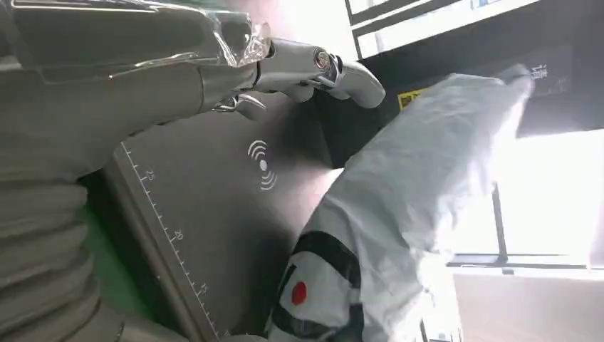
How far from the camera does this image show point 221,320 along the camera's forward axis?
0.243 metres

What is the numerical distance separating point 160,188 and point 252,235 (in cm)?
10.9

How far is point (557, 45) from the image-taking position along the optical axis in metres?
0.301

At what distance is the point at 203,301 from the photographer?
0.231 metres

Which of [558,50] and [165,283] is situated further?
[558,50]

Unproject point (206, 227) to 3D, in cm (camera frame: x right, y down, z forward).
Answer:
(-8.3, 4.5, 24.9)

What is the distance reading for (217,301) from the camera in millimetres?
244

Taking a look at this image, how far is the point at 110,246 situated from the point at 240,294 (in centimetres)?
11.3

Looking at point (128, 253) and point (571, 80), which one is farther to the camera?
point (571, 80)

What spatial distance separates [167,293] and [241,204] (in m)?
0.102

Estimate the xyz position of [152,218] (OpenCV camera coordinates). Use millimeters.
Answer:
(-107, 31, 208)

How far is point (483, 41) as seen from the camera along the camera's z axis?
0.324 meters

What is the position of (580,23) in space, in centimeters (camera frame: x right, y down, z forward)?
(26.2, -14.2, 28.9)

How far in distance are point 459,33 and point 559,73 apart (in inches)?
4.19

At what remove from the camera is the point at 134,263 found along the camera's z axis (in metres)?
0.211

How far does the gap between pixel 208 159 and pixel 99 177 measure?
8.7 cm

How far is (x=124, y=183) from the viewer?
0.196 metres

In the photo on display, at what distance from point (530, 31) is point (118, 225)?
40.9 cm

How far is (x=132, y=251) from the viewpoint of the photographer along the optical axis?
20.9 centimetres

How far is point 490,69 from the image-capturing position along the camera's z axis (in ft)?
1.081
